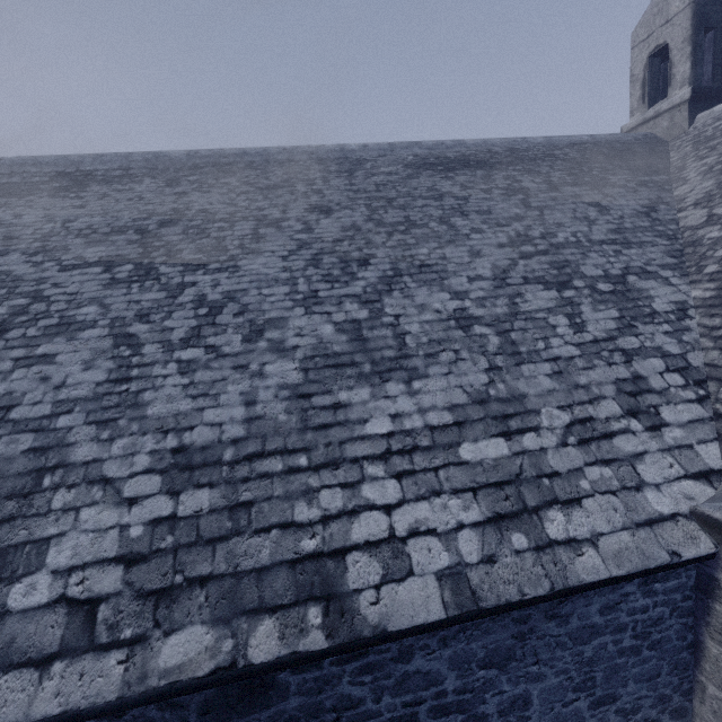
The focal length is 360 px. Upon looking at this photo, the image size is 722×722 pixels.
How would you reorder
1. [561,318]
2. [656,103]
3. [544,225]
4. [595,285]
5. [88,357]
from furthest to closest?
[656,103], [544,225], [595,285], [561,318], [88,357]

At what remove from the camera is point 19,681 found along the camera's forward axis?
2.58m

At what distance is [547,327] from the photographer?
5.04m

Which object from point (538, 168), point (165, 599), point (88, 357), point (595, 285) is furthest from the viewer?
point (538, 168)

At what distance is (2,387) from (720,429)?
8.14 meters

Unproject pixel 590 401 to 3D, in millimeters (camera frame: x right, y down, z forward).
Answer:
(2747, 479, 4320)

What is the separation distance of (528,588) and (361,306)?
3685 millimetres

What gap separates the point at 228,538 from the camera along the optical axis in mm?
3230

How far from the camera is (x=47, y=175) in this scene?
7375 millimetres

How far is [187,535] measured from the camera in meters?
3.23

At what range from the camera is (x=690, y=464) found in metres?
3.88

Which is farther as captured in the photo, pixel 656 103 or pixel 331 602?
pixel 656 103

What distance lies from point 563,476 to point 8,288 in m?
7.61

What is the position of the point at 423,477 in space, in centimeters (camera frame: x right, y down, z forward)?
(63, 118, 365)

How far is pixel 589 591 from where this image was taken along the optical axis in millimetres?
3412

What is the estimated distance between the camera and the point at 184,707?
2861mm

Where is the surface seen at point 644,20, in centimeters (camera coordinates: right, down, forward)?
(772, -925, 982)

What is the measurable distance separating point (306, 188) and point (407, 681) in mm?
7730

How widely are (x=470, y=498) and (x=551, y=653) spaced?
5.31 ft

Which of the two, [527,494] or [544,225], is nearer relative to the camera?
[527,494]

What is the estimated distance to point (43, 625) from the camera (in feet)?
9.17

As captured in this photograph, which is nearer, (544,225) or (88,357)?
(88,357)

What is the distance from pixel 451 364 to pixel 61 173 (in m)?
8.78
